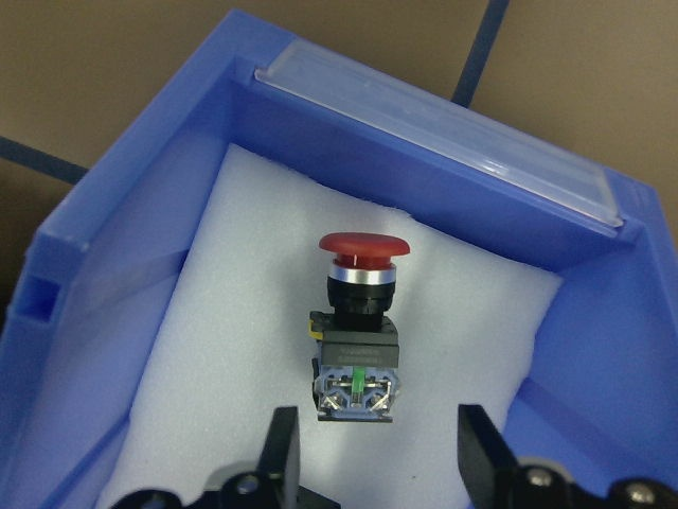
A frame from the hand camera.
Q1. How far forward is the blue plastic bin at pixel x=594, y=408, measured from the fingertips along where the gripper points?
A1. About 1.4 inches

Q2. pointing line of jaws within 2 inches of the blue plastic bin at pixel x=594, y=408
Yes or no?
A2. No

